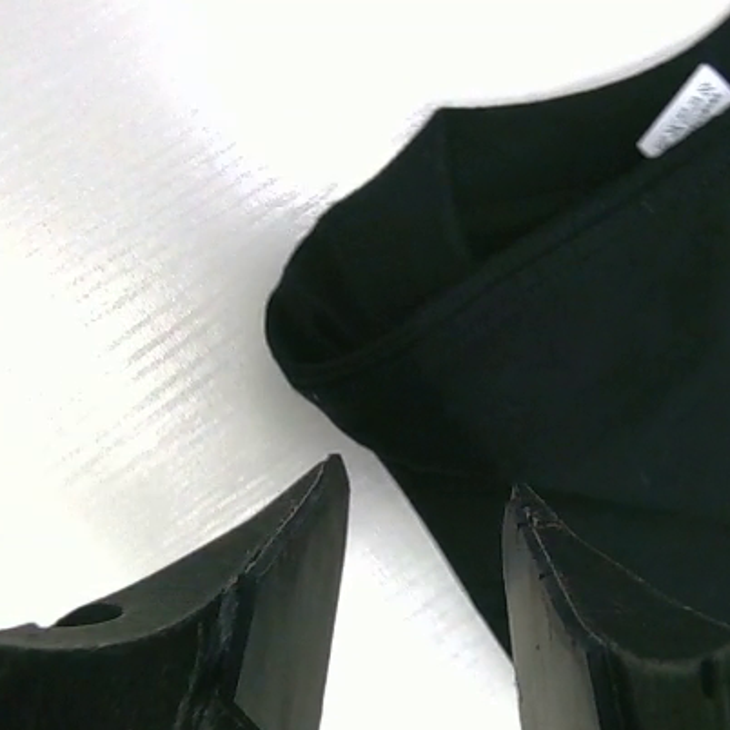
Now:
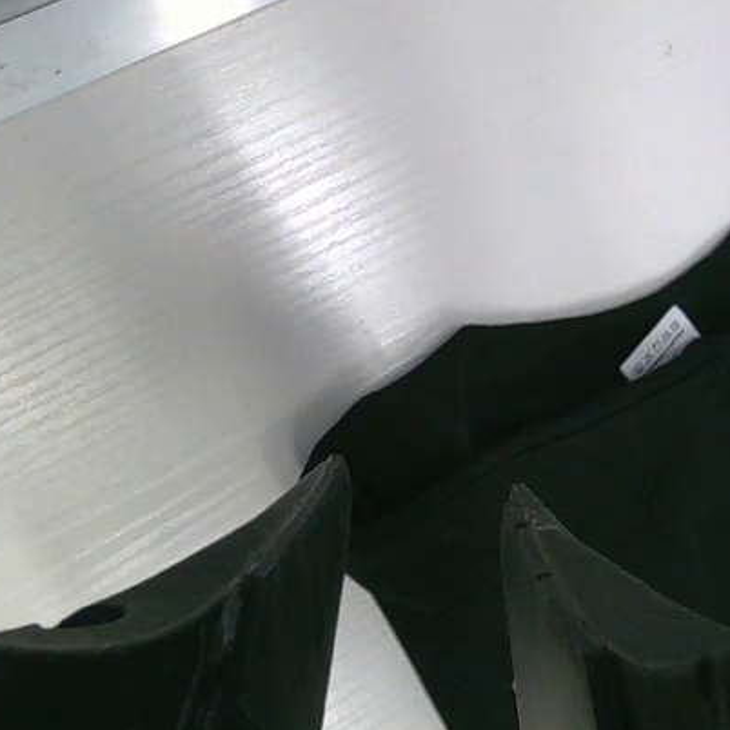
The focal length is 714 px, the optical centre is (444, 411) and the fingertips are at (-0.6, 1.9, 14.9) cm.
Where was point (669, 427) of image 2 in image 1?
[703, 217]
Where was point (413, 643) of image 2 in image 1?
[420, 500]
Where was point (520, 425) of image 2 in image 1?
[517, 229]
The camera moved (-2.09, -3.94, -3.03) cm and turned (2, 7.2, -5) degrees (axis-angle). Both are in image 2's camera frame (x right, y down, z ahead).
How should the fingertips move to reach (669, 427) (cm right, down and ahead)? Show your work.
Same point in image 1: (703, 217)
Lens distortion: small
With the camera's turn undone = (703, 217) rotated by (-2, -7.2, 5) degrees = (618, 269)
Shift in y = 269 - 427 = -158 px
Pixels from centre = 269 - 411 = -142 px
Depth = (focal length * move down - pixels from centre * move ahead) / shift = (714 * (-3.94) - (-142) * (-3.03)) / (-158) = (-2813.16 - 430.26) / (-158) = -3243.42 / (-158) = 20.5 cm
Right of the camera = (x - centre x) * depth / focal length = (669 - 444) * 20.5 / 714 = 6.5 cm
Down from the camera = (y - centre y) * depth / focal length = (427 - 411) * 20.5 / 714 = 0.5 cm
From the fingertips = (right, down, depth) - fingertips = (6.5, 0.5, 20.5) - (-0.6, 1.9, 14.9) = (7.1, -1.4, 5.6) cm
Is that point where the fingertips would close? no
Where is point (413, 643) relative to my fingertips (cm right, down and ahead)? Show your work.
Same point in image 1: (420, 500)
Lens distortion: small
With the camera's turn undone = (420, 500) rotated by (-2, -7.2, 5) degrees = (320, 520)
Shift in y = 520 - 643 = -123 px
Pixels from centre = 520 - 411 = 109 px
Depth = (focal length * move down - pixels from centre * move ahead) / shift = (714 * (-3.94) - 109 * (-3.03)) / (-123) = (-2813.16 - (-330.27)) / (-123) = -2482.89 / (-123) = 20.2 cm
Right of the camera = (x - centre x) * depth / focal length = (413 - 444) * 20.2 / 714 = -0.9 cm
Down from the camera = (y - centre y) * depth / focal length = (643 - 411) * 20.2 / 714 = 6.6 cm
From the fingertips = (right, down, depth) - fingertips = (-0.9, 6.6, 20.2) - (-0.6, 1.9, 14.9) = (-0.3, 4.7, 5.3) cm
Is that point where the fingertips would close? no
